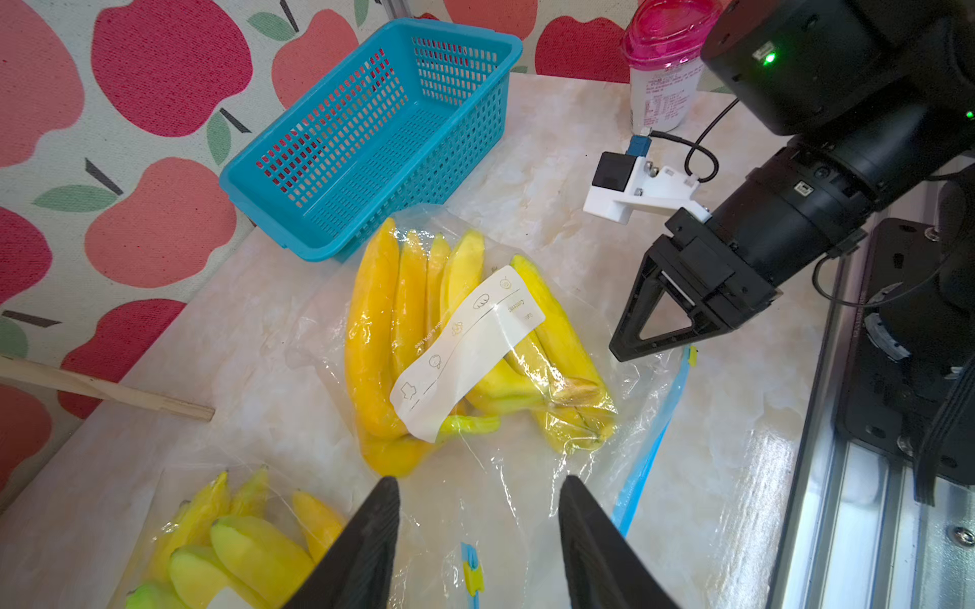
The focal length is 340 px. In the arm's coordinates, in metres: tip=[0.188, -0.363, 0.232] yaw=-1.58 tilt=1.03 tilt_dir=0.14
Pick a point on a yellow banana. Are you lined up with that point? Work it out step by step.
Yellow banana: pixel (374, 293)
Where the gripper would land if lowered straight down: (547, 508)
Gap right in the picture ~ -0.120 m
Gap up in the picture ~ 0.146 m
Picture right, in the arm's axes = (cos(yaw), sin(yaw)) = (cos(-1.58), sin(-1.58)) = (-0.009, -1.000)
Picture up, in the arm's axes = (-sin(yaw), cos(yaw)) = (1.000, -0.009)
Move = gap right * picture right + gap up * picture up = -0.120 * (-0.009, -1.000) + 0.146 * (1.000, -0.009) = (0.147, 0.119) m
Target = tip + move = (0.188, -0.363) + (0.147, 0.119) = (0.335, -0.244) m
Distance to move = sqrt(0.147**2 + 0.119**2) = 0.189 m
Lined up (within 0.02 m)? 0.189 >= 0.02, so no
